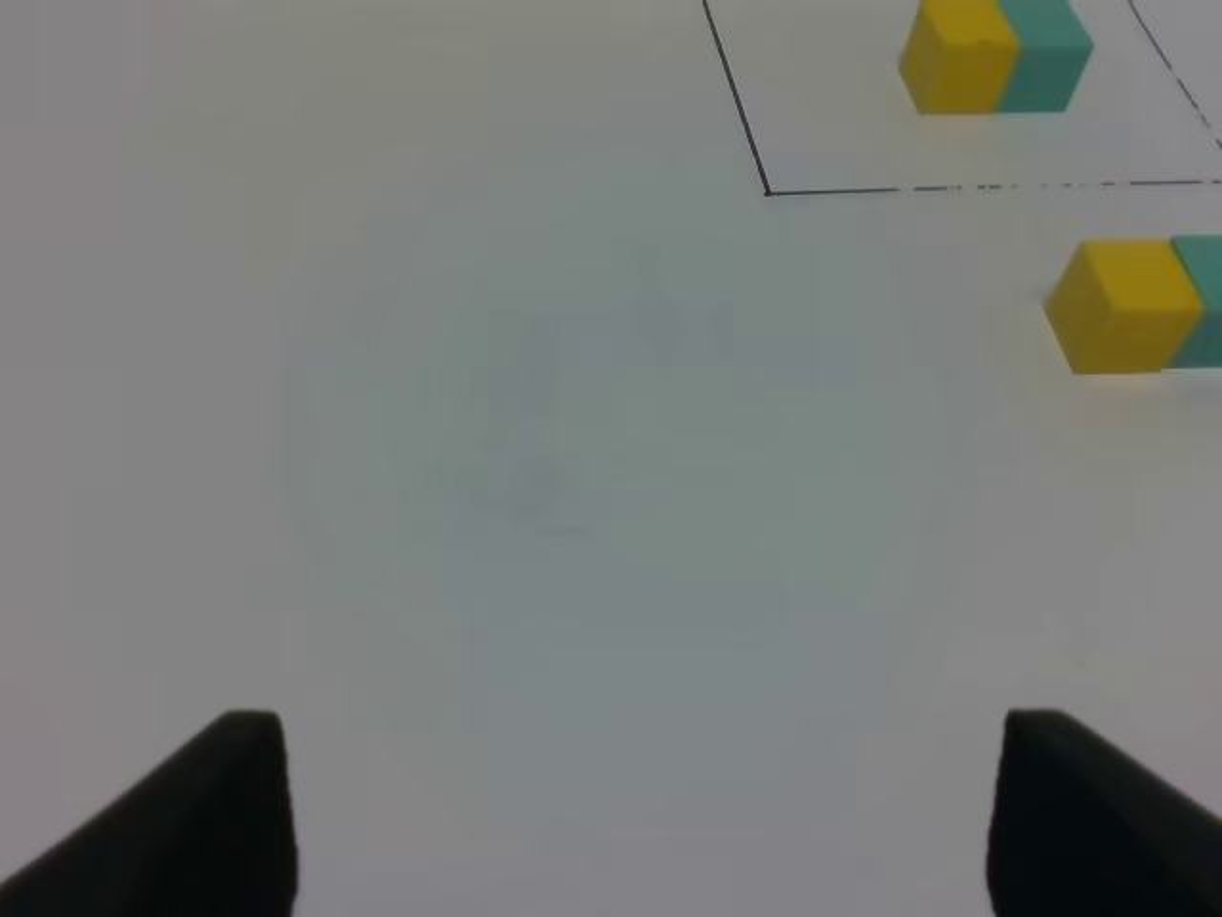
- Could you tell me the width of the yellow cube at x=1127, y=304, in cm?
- 6 cm.
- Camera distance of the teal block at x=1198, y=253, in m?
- 0.49 m.
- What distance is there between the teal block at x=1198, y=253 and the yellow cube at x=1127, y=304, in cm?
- 5 cm.
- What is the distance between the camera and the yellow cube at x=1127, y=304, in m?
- 0.47 m.
